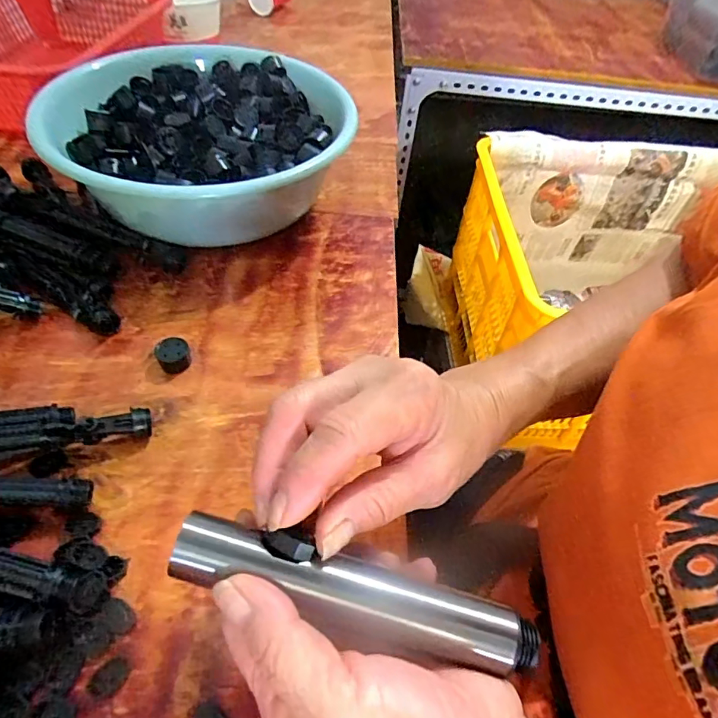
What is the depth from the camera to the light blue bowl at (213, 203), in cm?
50.9
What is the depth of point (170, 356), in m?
0.38
